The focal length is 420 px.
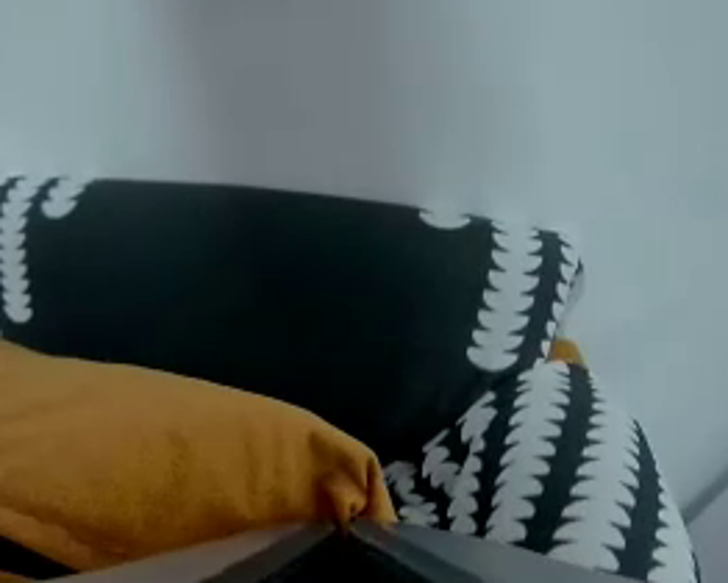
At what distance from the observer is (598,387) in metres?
0.34

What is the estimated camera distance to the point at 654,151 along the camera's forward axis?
1.044ft

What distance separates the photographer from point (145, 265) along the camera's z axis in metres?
0.37

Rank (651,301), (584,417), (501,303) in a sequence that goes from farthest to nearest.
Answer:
(651,301), (501,303), (584,417)

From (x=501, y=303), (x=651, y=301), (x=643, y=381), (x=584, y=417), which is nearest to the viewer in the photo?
(x=584, y=417)

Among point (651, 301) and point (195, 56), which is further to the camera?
point (651, 301)

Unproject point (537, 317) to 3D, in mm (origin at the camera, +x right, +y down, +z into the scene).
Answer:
(150, 22, 348)

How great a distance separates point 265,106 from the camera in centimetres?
34.5

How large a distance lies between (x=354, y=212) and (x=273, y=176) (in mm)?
87

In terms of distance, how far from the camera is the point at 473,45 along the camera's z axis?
0.983ft

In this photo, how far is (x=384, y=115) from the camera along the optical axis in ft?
1.11

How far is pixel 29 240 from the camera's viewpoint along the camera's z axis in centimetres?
37.3

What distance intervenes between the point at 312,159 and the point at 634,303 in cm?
35.8

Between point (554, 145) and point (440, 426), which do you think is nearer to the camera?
point (554, 145)

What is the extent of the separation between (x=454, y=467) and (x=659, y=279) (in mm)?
282

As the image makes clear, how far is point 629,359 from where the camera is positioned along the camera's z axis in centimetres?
44.0

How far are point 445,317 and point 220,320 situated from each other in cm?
20.4

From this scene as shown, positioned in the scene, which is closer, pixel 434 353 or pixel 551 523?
pixel 551 523

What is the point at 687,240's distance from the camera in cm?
35.5

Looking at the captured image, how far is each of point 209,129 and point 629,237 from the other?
0.41m

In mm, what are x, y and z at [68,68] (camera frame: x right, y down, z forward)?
(-290, -227, 336)

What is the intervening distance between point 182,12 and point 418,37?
0.20 m

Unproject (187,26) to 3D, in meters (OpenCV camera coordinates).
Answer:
(-0.149, -0.231, 0.311)
